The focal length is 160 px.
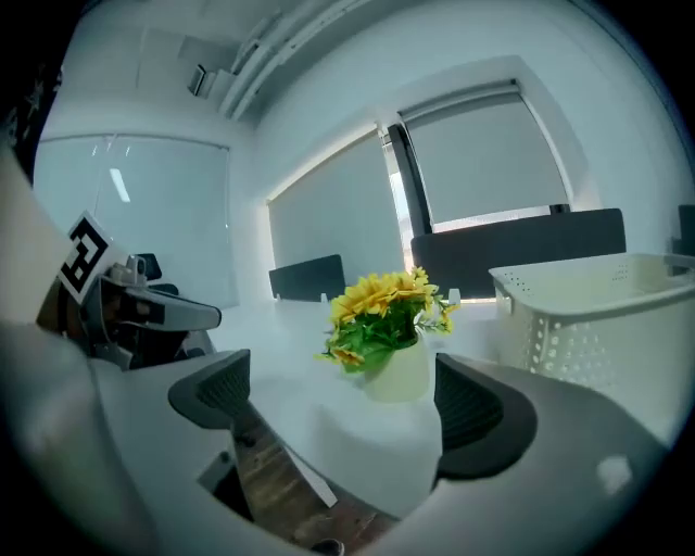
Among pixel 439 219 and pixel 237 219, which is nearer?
pixel 439 219

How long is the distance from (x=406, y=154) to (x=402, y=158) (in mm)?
32

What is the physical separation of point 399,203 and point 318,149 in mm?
650

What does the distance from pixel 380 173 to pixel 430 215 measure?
34.6 cm

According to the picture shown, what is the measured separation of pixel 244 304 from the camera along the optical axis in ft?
4.301

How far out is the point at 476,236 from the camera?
16.53 inches

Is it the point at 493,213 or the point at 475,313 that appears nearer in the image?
the point at 475,313

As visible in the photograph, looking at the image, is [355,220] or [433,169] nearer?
[433,169]

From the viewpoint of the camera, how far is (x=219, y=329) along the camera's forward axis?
609mm

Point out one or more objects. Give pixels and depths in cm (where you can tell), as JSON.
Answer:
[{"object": "basket", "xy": [592, 316]}, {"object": "flowers", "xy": [383, 308], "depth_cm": 18.0}]

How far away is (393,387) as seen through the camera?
0.577 ft

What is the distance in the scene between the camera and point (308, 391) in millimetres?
225

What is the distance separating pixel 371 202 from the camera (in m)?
0.843

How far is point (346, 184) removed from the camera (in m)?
0.924

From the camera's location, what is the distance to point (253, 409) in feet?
0.599

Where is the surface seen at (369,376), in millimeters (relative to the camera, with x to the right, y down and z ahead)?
(31, 131, 191)

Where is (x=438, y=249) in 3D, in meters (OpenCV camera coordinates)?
(0.308, -0.085, 0.502)

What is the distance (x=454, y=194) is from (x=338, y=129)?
2.439 feet
